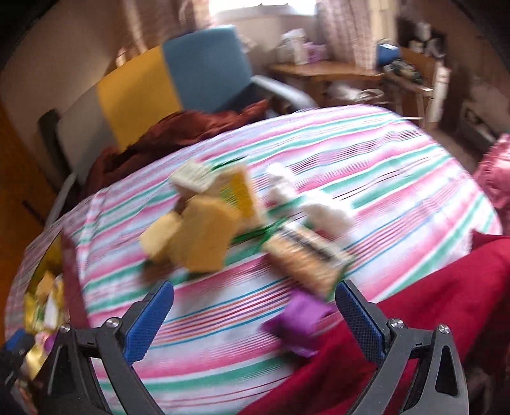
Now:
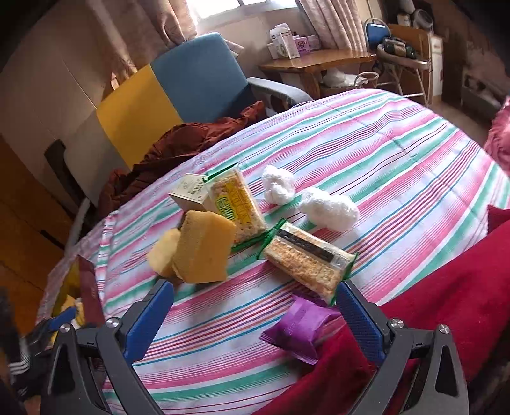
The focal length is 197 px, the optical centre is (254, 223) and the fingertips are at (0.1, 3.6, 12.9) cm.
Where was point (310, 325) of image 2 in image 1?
[308, 320]
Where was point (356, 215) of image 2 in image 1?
[352, 222]
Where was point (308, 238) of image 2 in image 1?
[308, 238]
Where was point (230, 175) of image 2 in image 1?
[236, 169]
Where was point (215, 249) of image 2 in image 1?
[217, 238]
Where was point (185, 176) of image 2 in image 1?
[185, 163]
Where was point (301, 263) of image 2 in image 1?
[301, 261]
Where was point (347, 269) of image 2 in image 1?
[342, 270]
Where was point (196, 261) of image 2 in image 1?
[196, 249]
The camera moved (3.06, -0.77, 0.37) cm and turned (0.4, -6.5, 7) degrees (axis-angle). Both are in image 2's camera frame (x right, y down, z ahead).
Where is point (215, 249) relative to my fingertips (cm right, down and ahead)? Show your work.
Same point in image 1: (217, 238)
Lens distortion: small
Corrected for the turn = (217, 238) rotated by (-0.4, 6.5, -7) degrees = (242, 242)
Parallax in x = 242 - 215 = 27 px
Pixels from centre = 242 - 254 = -12 px
Depth = (focal length * move right - pixels from centre * move ahead) / parallax = (197 * 3.06 - (-12) * 0.37) / 27 = (602.82 - (-4.44)) / 27 = 607.26 / 27 = 22.5 cm
Right of the camera = (x - centre x) * depth / focal length = (215 - 254) * 22.5 / 197 = -4.5 cm
Down from the camera = (y - centre y) * depth / focal length = (249 - 223) * 22.5 / 197 = 3.0 cm
From the fingertips = (right, down, depth) - fingertips = (-4.5, 3.0, 22.5) - (0.1, 3.6, 12.9) = (-4.6, -0.6, 9.6) cm
Between the fingers? no
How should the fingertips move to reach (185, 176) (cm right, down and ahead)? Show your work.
Same point in image 1: (185, 163)
Lens distortion: too large to triangulate
Estimated depth: about 32.3 cm
Right of the camera: about -12.0 cm
Down from the camera: about -8.3 cm
From the fingertips = (right, down, depth) - fingertips = (-12.0, -8.3, 32.3) - (0.1, 3.6, 12.9) = (-12.1, -11.9, 19.4) cm
Between the fingers? no
